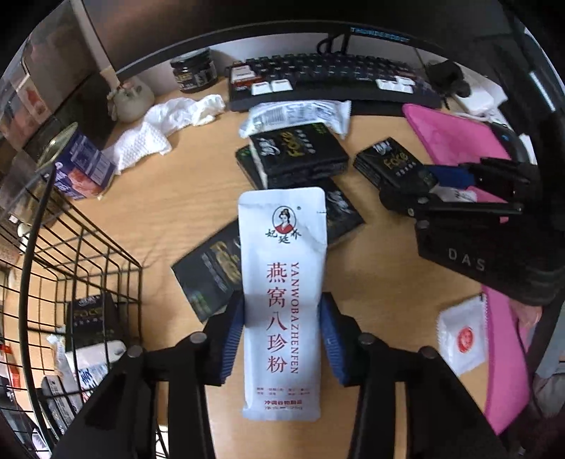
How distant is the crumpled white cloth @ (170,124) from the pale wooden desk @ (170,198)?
About 11.6 centimetres

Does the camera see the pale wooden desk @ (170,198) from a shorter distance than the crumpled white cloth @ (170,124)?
Yes

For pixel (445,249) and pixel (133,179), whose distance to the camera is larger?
Pixel (133,179)

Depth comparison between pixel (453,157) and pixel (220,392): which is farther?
Pixel (453,157)

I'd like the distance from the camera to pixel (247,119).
About 19.0 centimetres

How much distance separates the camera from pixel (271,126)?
About 18.4 centimetres

